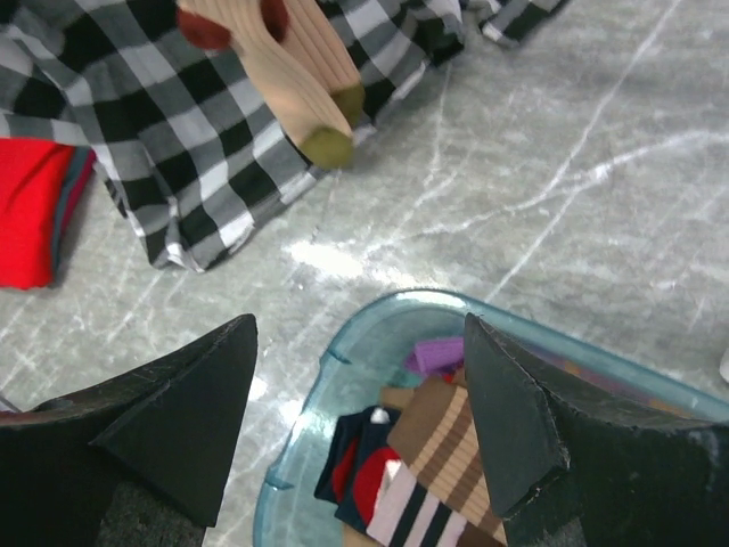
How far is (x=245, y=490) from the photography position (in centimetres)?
40.6

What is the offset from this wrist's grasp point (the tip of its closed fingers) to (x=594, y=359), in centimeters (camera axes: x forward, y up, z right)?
(11.8, -3.5, 13.8)

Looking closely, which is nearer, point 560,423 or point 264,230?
point 560,423

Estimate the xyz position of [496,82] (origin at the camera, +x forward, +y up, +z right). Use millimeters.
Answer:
(419, 178, 116)

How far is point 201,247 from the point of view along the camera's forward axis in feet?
1.58

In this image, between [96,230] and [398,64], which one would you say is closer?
[398,64]

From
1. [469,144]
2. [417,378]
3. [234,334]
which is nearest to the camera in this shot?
[234,334]

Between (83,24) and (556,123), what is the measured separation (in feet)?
1.43

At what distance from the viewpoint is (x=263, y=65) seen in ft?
1.12

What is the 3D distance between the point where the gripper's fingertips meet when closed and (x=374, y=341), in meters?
0.18

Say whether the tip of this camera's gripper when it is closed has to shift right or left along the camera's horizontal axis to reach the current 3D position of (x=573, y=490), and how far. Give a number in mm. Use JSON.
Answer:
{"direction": "right", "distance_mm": 35}

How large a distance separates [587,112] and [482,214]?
126 mm

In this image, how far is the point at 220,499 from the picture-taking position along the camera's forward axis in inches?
4.56

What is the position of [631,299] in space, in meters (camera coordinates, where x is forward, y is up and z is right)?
(0.341, -0.021, 0.199)

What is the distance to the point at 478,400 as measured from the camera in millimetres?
125

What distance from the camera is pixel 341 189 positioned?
1.466ft

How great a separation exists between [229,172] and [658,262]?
16.14 inches

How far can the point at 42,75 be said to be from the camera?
40.3cm

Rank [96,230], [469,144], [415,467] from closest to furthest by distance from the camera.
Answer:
[415,467]
[469,144]
[96,230]

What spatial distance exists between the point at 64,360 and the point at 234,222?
0.872ft

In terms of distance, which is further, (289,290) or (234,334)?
(289,290)

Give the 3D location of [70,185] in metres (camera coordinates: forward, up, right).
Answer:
(0.546, 0.106, -0.374)

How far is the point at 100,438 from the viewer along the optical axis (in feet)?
0.22

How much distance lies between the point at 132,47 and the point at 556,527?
51.4cm

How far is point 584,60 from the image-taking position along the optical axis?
39.6cm

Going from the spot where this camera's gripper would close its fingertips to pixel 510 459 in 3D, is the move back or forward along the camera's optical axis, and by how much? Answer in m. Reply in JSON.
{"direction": "back", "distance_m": 0.054}

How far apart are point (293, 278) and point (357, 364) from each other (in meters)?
0.14
